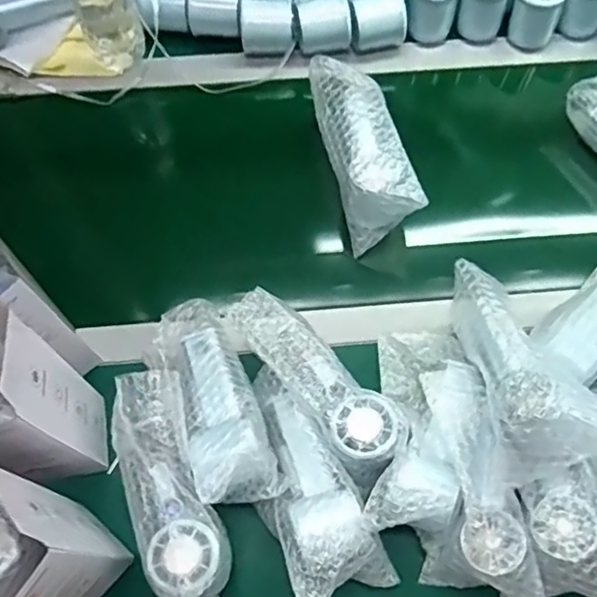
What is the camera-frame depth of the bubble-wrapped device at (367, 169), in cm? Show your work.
Edges: (322, 55), (374, 247)
Actual size across the line of sight ~ 21.1 cm
Size in pixels = sqrt((374 - 322)**2 + (247 - 55)**2) = 199 px
Focal length ~ 610 px
Depth = focal length * actual size / size in pixels = 610 * 21.1 / 199 = 64.7 cm
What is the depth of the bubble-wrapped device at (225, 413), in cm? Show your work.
Edges: (179, 304), (246, 503)
Actual size across the line of sight ~ 18.4 cm
Size in pixels = sqrt((246 - 179)**2 + (503 - 304)**2) = 210 px
Depth = focal length * actual size / size in pixels = 610 * 18.4 / 210 = 53.4 cm
